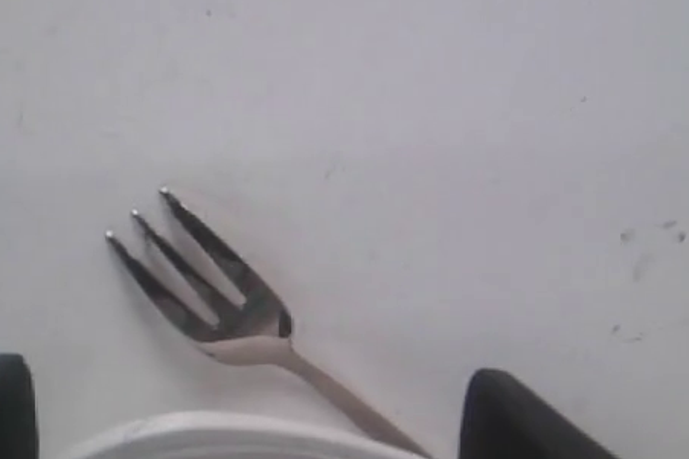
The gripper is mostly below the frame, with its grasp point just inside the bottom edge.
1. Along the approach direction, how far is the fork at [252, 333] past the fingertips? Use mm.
The fork at [252, 333]: 68 mm.
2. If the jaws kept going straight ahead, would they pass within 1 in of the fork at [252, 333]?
yes
